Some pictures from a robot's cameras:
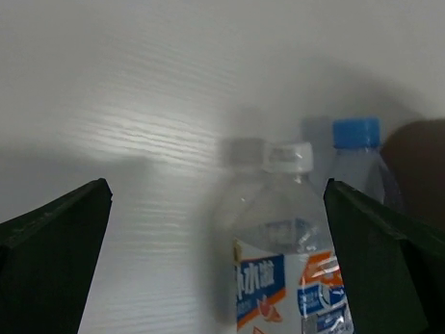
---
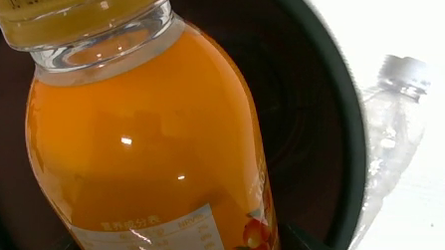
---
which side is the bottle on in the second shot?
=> Left
